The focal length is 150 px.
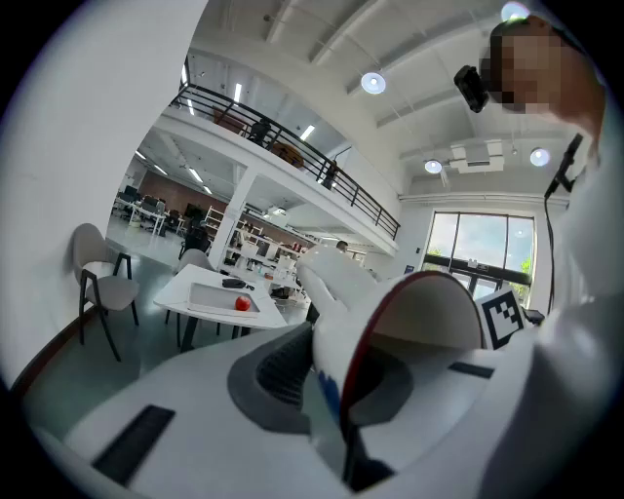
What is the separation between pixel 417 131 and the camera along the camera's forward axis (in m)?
3.166

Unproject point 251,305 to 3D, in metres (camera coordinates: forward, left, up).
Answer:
(0.833, 0.379, -0.344)

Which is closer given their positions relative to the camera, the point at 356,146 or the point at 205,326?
the point at 205,326

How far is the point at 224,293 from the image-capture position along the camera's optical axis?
0.817 meters

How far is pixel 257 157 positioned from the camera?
253.7 cm

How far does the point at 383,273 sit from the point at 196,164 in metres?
7.316

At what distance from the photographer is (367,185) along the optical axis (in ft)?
14.362

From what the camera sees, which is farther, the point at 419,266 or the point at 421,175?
the point at 421,175

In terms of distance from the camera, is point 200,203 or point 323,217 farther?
point 200,203

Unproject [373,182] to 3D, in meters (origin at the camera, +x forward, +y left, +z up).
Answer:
(4.496, -2.068, 2.274)

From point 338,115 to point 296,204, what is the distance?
3.012 metres

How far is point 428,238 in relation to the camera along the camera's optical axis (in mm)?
4276

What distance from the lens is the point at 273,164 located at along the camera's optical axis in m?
2.663

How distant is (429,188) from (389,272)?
11.789 feet

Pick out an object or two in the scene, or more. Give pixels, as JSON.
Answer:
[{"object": "cup", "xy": [420, 317]}]

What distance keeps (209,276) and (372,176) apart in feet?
17.038

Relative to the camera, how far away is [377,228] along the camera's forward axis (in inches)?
167.08

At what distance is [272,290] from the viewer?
339.4 cm
